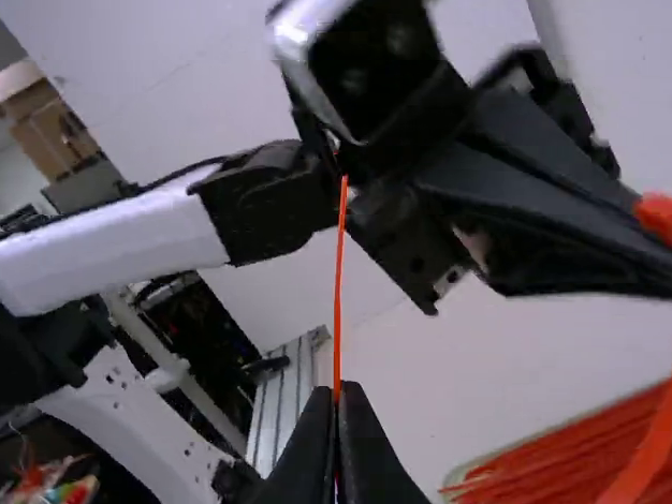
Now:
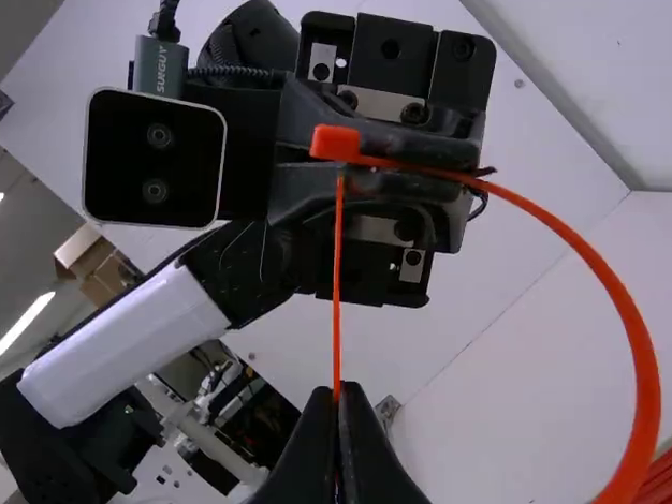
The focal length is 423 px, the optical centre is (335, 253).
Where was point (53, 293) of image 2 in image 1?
out of view
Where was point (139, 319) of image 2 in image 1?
[120, 236]
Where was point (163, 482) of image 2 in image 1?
[111, 381]
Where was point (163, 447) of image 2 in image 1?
[115, 349]
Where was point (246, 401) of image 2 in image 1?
[176, 291]
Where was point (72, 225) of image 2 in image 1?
[7, 54]
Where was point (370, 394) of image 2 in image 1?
[305, 320]
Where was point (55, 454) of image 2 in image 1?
[3, 343]
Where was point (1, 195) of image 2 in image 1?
out of view
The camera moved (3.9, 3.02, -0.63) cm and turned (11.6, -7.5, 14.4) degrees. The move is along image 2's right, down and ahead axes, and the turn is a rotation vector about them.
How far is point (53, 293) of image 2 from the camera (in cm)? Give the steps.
Same point in image 1: out of view, so can't triangulate
Estimated depth ≈ 354.5 cm
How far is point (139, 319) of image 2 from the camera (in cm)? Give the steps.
Same point in image 1: (120, 236)
Lens distortion: small
With the camera's turn undone = (120, 236) rotated by (-11.6, 7.5, -14.4) degrees = (194, 366)
Shift in x = 194 − 139 = 55 px
Pixels from centre = 194 − 335 = -141 px
Depth = (focal length × move right − pixels from centre × move ahead) / shift = (423 × 3.9 − (-141) × (-0.63)) / 55 = (1649.7 − 88.83) / 55 = 1560.87 / 55 = 28.4 cm
